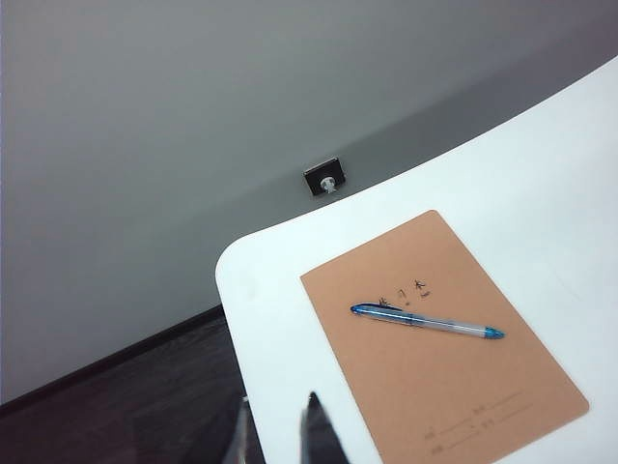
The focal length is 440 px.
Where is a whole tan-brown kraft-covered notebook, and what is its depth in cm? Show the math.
Pixel: (442, 396)
Endpoints: (351, 391), (514, 309)
Size in the image = sqrt((514 - 351)^2 + (391 - 309)^2) = 182 px
Actual size ≈ 18.0 cm
Distance = focal length * actual size / size in the image = 440 * 18.0 / 182 = 43.5 cm
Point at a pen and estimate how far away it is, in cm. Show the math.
Pixel: (379, 311)
Endpoints: (353, 306), (503, 336)
Size in the image = sqrt((503 - 353)^2 + (336 - 306)^2) = 153 px
Actual size ≈ 15.0 cm
Distance = focal length * actual size / size in the image = 440 * 15.0 / 153 = 43.1 cm
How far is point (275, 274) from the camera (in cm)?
53.9
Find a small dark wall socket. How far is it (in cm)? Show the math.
Pixel: (324, 176)
Endpoints: (309, 185), (341, 170)
Size in the image = sqrt((341 - 309)^2 + (185 - 170)^2) = 35 px
Actual size ≈ 8.5 cm
Distance = focal length * actual size / size in the image = 440 * 8.5 / 35 = 106.9 cm
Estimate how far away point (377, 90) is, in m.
0.904
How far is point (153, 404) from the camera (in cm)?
127.3
